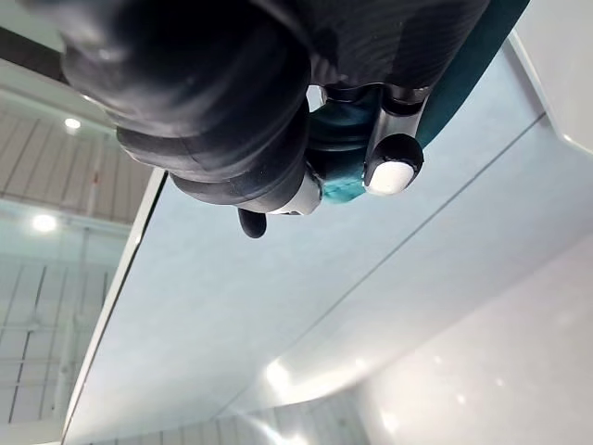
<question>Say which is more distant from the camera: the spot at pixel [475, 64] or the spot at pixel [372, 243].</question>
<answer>the spot at pixel [372, 243]</answer>
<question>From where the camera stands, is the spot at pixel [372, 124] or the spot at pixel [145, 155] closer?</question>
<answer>the spot at pixel [145, 155]</answer>
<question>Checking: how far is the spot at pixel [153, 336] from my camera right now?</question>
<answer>approx. 0.695 meters</answer>
